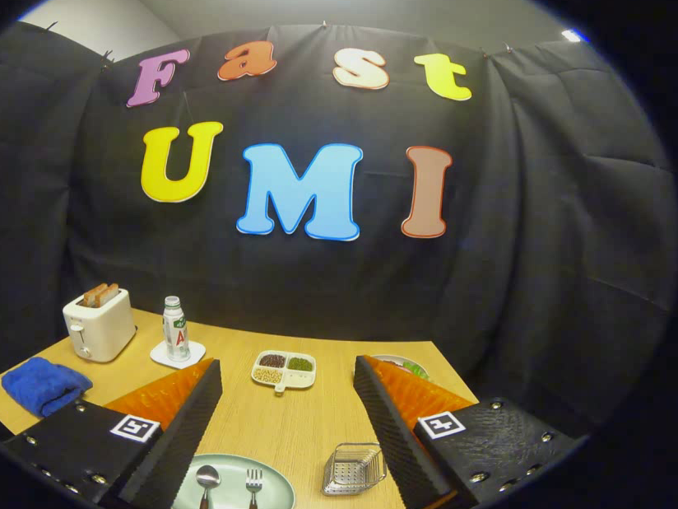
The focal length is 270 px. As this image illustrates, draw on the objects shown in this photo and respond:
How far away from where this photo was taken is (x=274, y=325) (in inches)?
30.95

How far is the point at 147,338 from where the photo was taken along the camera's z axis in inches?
23.98

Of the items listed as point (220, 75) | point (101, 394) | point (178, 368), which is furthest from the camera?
point (220, 75)

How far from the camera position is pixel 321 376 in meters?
0.62

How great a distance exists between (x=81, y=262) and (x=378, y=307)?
3.737 feet

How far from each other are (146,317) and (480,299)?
1.11 m

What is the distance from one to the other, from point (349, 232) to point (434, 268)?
0.914 feet

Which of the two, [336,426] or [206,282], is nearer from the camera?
[336,426]

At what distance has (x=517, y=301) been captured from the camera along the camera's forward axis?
2.247 feet

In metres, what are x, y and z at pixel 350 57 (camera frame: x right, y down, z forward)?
(0.077, -0.703, 0.628)

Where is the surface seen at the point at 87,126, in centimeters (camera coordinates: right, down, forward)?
(-97.8, -62.0, 60.1)

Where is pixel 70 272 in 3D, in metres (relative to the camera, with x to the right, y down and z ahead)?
(-1.107, 0.087, 0.705)

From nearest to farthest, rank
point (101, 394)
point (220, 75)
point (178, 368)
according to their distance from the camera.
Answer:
1. point (101, 394)
2. point (178, 368)
3. point (220, 75)

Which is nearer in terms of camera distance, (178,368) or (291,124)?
(178,368)

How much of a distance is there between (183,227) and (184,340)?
0.39 metres

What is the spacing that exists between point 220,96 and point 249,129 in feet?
0.59

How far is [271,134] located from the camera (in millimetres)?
669

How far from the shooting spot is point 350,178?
27.54 inches

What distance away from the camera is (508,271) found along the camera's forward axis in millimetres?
714

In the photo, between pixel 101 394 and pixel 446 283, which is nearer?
pixel 101 394

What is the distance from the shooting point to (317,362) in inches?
26.97

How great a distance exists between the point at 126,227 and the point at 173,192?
0.790 feet

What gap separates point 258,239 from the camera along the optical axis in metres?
0.72
